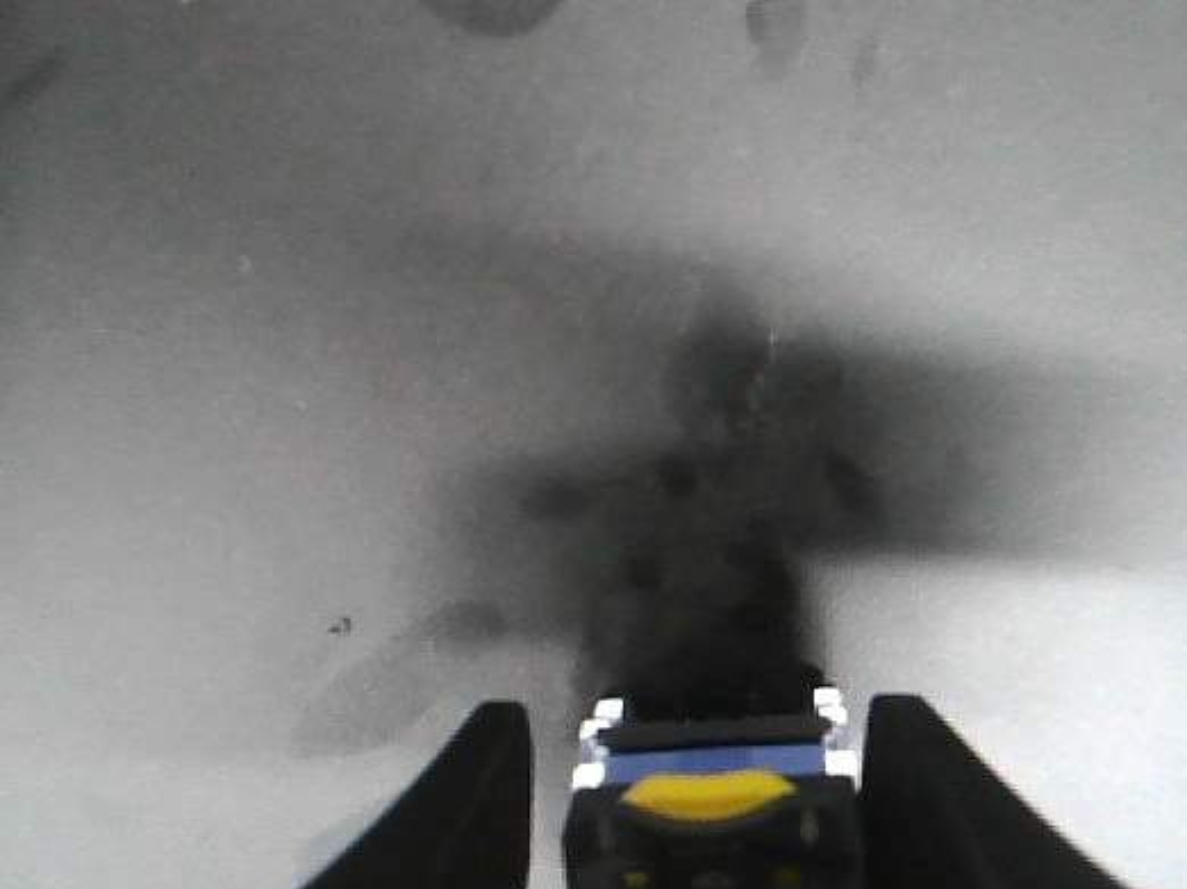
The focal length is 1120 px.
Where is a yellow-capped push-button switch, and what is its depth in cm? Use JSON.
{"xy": [694, 796], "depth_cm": 9.5}
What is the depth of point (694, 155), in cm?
13.2
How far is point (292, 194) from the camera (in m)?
0.131
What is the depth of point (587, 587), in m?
0.142
